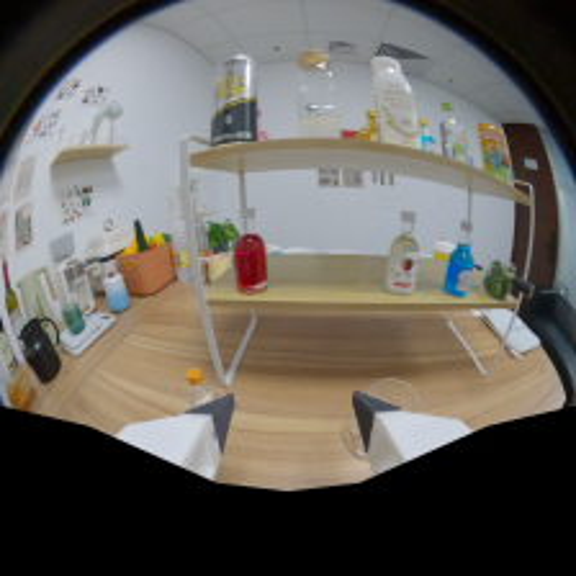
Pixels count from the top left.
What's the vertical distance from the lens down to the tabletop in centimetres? The camera is at 27.4 cm.
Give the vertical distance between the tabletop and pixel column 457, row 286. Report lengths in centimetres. It's 17.6 cm up.
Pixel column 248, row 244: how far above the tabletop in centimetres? Its height is 22.0 cm.
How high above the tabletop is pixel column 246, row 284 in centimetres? It's 17.3 cm up.
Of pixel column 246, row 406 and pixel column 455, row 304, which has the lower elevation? It's pixel column 246, row 406.
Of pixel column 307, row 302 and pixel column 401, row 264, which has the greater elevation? Pixel column 401, row 264 is higher.
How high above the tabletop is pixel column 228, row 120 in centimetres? Its height is 36.4 cm.
